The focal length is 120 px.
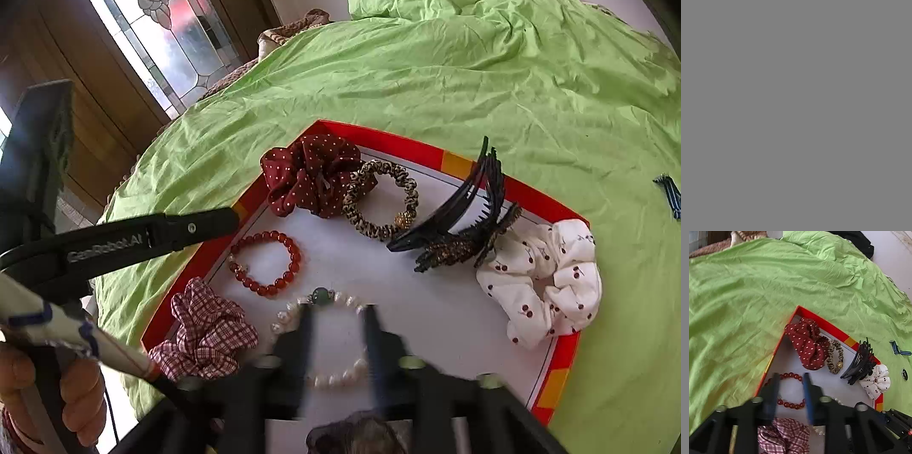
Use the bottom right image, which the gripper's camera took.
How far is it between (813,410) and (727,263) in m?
0.360

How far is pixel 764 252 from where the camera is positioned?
29.7 centimetres

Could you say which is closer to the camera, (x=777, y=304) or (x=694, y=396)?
(x=694, y=396)

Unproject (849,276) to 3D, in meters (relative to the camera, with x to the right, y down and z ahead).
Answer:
(0.199, -0.263, 0.406)

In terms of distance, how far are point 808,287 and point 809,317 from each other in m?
0.129

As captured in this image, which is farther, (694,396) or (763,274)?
(763,274)

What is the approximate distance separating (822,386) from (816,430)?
0.241 ft

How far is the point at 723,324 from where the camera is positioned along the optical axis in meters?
0.154

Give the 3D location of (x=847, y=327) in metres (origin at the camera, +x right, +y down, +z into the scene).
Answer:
(0.127, -0.042, 0.308)

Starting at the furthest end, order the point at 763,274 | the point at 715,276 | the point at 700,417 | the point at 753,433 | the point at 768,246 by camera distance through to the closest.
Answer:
the point at 768,246
the point at 763,274
the point at 715,276
the point at 700,417
the point at 753,433

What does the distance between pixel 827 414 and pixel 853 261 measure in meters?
0.563

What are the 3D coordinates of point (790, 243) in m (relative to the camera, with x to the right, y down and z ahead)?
(-0.032, -0.407, 0.369)

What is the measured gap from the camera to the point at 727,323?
0.518 ft

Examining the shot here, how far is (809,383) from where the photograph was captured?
101 millimetres

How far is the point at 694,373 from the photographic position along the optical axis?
0.332ft

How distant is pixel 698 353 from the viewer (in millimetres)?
114

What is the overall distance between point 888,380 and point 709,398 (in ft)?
1.080

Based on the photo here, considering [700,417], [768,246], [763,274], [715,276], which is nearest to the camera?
[700,417]

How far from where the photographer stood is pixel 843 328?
0.296 m

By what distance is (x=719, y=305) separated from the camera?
0.154 meters

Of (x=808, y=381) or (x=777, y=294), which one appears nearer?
(x=808, y=381)

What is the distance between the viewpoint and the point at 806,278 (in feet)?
1.064

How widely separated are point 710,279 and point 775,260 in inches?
8.24
